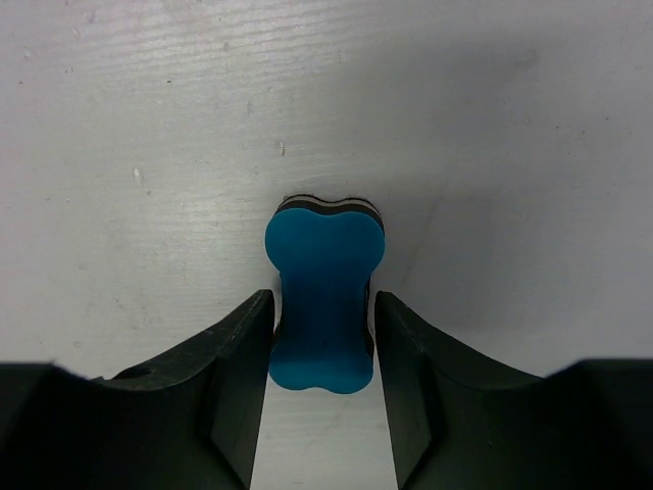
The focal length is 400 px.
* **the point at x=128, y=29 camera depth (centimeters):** 12.7
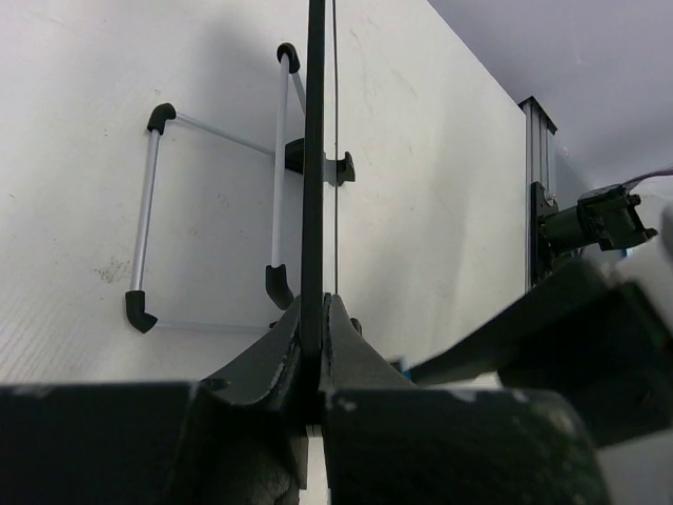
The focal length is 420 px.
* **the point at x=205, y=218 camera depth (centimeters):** 29.5
